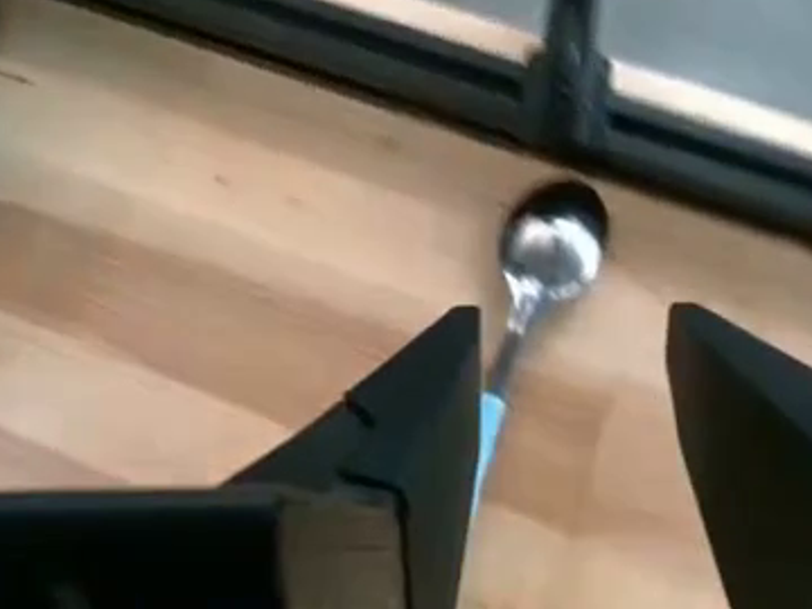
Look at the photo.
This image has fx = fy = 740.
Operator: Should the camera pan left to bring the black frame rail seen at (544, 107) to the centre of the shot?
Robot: No
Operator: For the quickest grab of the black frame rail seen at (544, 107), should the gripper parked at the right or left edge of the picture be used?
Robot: Right
